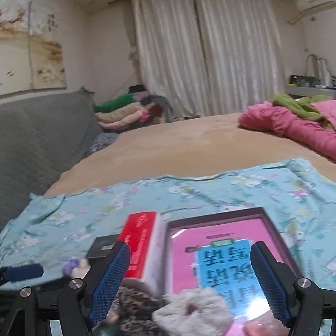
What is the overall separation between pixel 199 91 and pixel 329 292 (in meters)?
2.96

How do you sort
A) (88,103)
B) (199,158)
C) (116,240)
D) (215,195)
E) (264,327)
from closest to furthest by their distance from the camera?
(264,327) < (116,240) < (215,195) < (199,158) < (88,103)

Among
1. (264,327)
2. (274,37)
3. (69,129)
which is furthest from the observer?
(274,37)

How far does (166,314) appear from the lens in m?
0.21

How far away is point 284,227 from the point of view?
35.0 cm

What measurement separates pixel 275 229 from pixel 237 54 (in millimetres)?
2958

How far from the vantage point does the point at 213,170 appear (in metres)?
0.70

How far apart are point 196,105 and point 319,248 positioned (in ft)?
9.09

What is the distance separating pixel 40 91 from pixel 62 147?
64.0 cm

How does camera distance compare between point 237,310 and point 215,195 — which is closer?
point 237,310

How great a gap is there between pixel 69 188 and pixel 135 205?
44.1 cm

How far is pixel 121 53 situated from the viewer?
2548mm

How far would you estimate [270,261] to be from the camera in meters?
0.08

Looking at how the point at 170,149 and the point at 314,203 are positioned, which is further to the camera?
the point at 170,149

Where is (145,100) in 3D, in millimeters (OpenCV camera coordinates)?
(-316, -894, 2452)

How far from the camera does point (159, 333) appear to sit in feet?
0.71

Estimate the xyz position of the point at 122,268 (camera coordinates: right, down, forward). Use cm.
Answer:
(-2.7, 5.6, 9.8)

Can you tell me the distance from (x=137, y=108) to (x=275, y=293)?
207.3 centimetres

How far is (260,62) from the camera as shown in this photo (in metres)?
2.49

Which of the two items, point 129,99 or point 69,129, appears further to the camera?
point 129,99

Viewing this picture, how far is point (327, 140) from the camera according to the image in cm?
59.7

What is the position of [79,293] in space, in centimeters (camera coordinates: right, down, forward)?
(-4.0, 5.1, 6.4)

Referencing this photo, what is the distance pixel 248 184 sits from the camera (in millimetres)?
562
